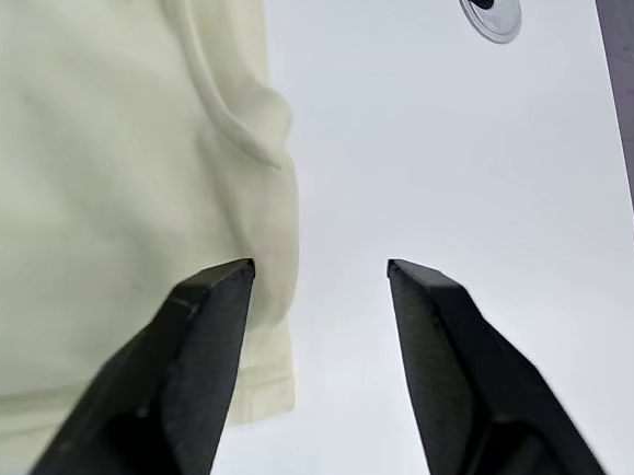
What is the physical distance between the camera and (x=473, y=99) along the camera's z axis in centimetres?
21.1

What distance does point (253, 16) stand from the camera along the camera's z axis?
148 mm

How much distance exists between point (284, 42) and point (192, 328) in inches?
5.44

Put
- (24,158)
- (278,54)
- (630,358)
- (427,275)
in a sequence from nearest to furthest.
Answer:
(427,275) → (24,158) → (278,54) → (630,358)

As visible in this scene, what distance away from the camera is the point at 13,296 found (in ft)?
0.334

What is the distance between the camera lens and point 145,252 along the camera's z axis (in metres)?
0.116

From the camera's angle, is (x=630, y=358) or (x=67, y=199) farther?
(x=630, y=358)

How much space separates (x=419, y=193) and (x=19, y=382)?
181mm

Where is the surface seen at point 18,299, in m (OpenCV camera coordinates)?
(-0.091, 0.019, 0.102)

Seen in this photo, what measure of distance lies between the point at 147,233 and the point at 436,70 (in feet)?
0.599

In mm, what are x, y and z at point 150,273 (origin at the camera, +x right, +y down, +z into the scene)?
(-57, 12, 116)

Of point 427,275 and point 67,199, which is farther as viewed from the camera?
point 67,199

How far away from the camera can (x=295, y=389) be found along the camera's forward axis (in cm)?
13.8

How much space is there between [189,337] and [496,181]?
21.0cm

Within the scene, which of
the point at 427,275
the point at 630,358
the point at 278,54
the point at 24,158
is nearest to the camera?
the point at 427,275

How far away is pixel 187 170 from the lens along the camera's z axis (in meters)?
0.125

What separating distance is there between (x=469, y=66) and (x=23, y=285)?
0.817 feet

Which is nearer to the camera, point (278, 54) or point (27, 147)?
point (27, 147)

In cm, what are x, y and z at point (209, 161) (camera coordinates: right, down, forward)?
(-4.1, -2.9, 12.8)

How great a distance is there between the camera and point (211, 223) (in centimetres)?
12.6

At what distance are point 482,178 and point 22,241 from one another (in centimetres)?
22.1

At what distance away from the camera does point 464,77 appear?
209mm

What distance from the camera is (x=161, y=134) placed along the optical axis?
4.88 inches
